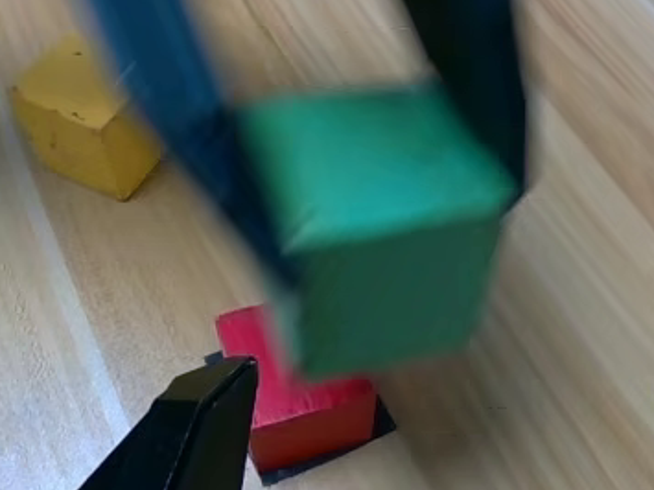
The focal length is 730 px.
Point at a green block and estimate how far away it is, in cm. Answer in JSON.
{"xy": [384, 194], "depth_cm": 13.7}
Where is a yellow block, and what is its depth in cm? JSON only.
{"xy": [81, 128], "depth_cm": 26.3}
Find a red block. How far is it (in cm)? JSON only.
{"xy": [303, 422], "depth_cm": 22.0}
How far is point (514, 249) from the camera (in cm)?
29.8
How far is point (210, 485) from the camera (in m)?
0.100
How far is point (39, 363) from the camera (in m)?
0.257
